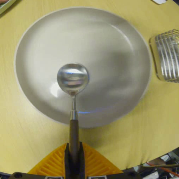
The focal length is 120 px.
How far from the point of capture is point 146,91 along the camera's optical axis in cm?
20.5

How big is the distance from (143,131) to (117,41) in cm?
20.5

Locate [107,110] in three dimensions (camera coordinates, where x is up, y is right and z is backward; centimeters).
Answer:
(-3.9, 3.0, -18.4)

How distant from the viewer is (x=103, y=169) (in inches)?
2.92

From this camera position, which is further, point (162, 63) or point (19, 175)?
point (162, 63)

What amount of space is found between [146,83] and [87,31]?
13.7 cm

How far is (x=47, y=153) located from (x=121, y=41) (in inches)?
11.14

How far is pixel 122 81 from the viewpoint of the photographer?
0.189m

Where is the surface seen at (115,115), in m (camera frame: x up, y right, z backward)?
(-0.046, 0.042, -0.177)

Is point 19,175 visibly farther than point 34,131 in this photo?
No

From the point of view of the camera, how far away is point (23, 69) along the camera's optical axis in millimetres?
153

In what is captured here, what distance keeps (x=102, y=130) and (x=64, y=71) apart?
0.443ft

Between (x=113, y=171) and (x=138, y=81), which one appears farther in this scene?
(x=138, y=81)

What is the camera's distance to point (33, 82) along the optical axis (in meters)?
0.164

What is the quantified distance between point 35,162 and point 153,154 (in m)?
0.297

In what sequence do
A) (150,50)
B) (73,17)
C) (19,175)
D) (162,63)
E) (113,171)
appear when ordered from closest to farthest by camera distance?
1. (19,175)
2. (113,171)
3. (73,17)
4. (162,63)
5. (150,50)

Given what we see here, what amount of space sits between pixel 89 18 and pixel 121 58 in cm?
9.9

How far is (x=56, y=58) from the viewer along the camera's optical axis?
0.561ft

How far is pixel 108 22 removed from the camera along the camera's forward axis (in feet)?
0.545

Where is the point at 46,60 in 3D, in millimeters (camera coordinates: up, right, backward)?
(53, -65, -169)

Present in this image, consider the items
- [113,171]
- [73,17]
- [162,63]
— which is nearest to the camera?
[113,171]

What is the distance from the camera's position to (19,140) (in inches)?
7.06

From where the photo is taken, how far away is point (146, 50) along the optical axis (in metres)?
0.168
